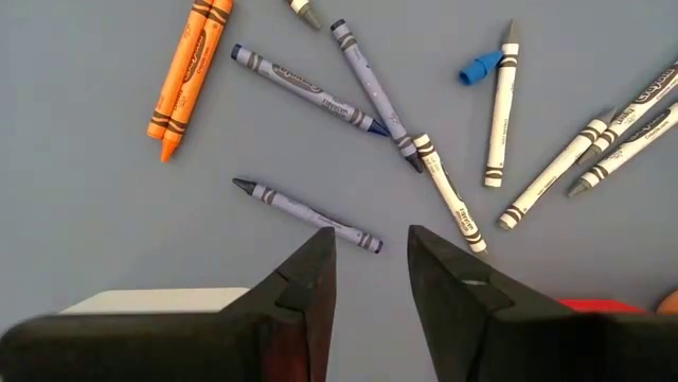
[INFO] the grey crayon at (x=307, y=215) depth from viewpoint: 19.5 centimetres
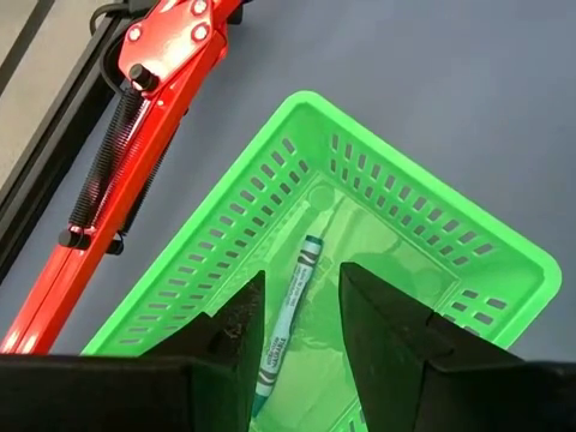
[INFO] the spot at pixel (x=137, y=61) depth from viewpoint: 17.9 centimetres
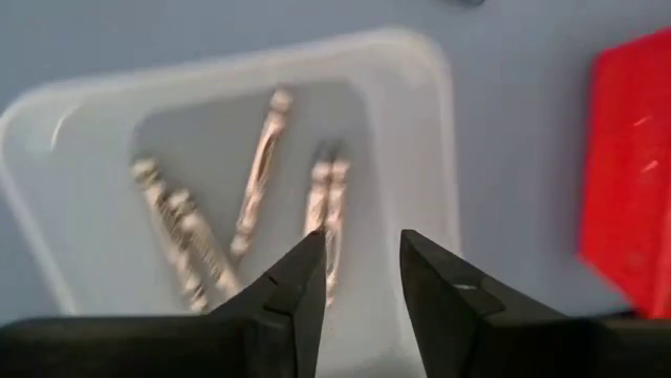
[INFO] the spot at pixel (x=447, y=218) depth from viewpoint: 19.3 centimetres
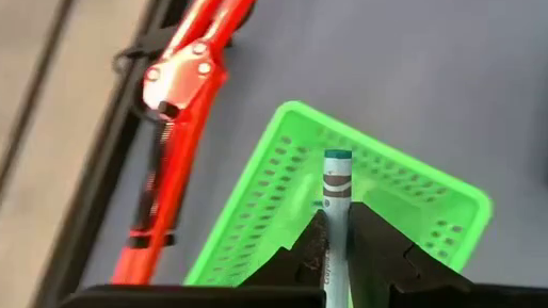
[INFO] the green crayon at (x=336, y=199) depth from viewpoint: 10.1 centimetres
